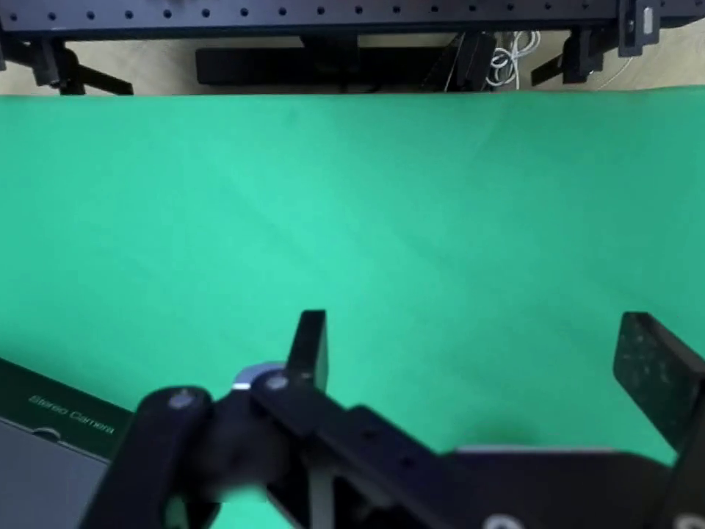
1. Please tell me the depth of the spot at pixel x=523, y=181 as seen from the camera. [cm] Digits only.
45.3
2. The spot at pixel x=648, y=333 and the spot at pixel x=614, y=505: which one is nearer to the camera?
spot at pixel x=614, y=505
3. I want the one farther from the camera, the spot at pixel x=621, y=481 or the spot at pixel x=20, y=107.
spot at pixel x=20, y=107
4. How far are the spot at pixel x=621, y=481 and the spot at pixel x=358, y=192 from each other in cm? Digits only.
38.5
5. I'm wondering how far the spot at pixel x=482, y=416 is from the spot at pixel x=648, y=333. [cm] Digits only.
38.4
